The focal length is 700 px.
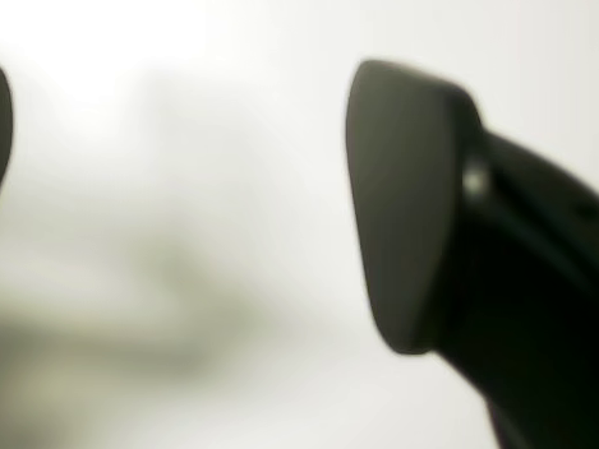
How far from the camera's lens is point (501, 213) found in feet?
0.26

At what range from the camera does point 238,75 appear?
21.7 cm

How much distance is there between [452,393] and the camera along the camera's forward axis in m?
0.28

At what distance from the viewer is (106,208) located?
0.21 meters

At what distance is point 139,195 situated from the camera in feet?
0.71

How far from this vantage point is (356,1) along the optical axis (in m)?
0.22

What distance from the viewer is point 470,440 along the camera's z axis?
0.29 metres

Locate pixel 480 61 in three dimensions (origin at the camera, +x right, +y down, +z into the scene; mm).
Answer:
(59, -55, 245)

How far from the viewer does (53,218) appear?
20.9 centimetres

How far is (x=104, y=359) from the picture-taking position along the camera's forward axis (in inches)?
8.91

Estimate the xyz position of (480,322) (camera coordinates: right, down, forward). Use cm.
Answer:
(1.9, 1.1, 8.6)

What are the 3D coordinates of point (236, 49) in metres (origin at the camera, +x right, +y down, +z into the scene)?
(-0.020, -0.055, 0.214)

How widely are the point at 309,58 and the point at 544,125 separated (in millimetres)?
89

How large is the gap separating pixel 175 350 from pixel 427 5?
13.9cm
